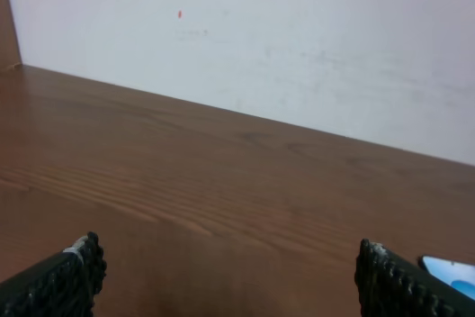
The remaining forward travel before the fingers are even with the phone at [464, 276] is 15.9 cm.
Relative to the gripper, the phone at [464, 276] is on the right.
